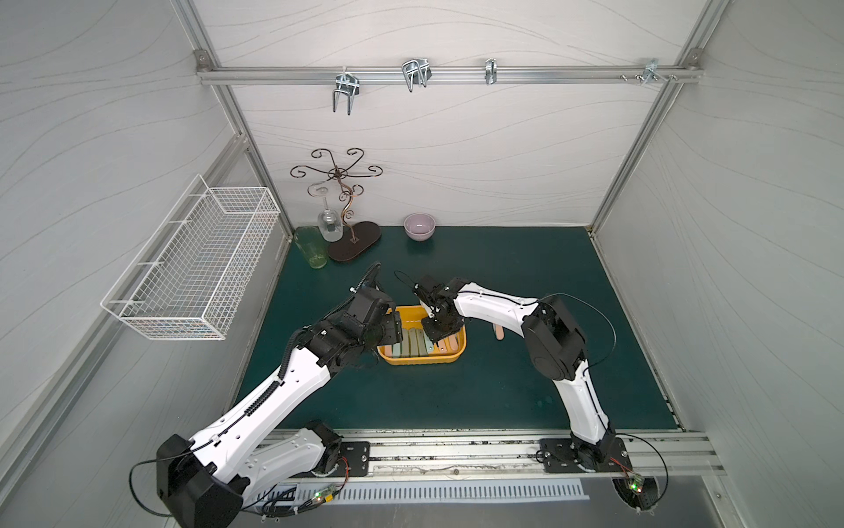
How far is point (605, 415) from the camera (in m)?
0.661
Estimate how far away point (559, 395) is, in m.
0.635
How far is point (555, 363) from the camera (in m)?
0.538
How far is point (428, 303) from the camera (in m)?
0.791
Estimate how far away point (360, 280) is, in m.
0.584
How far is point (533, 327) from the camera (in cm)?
53.9
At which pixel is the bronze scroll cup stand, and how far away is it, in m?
(356, 242), 1.179 m
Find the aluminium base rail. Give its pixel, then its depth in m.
(497, 453), 0.770 m
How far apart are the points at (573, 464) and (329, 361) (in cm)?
63.1
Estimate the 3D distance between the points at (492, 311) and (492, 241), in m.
0.644
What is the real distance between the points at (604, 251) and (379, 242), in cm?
86.6
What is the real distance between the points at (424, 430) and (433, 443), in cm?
4.7
